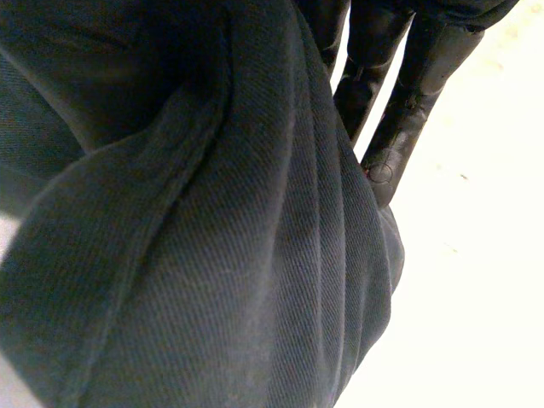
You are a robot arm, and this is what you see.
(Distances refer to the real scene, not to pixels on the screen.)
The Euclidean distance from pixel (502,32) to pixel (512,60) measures five centimetres.
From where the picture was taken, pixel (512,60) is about fifty centimetres away.
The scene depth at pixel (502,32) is fifty-one centimetres.
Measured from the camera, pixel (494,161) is fifty-one centimetres away.
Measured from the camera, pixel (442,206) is fifty-four centimetres away.
